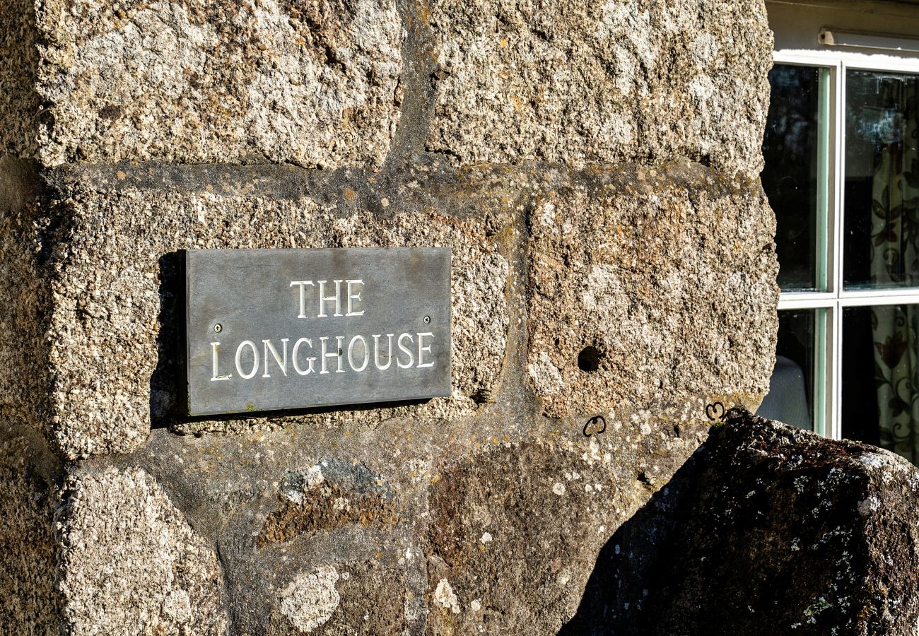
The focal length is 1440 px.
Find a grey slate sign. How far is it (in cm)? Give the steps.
Pixel: (314, 326)
Opposite edges: (186, 333), (449, 319)
Apparent size = sqrt((449 - 186)^2 + (333 - 319)^2) = 263 px
Real size ≈ 29.0 cm
Distance from the camera = focal length * real size / apparent size = 1440 * 29.0 / 263 = 158.8 cm
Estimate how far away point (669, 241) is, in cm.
185.4
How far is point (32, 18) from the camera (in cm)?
145.5
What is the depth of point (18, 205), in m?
1.527
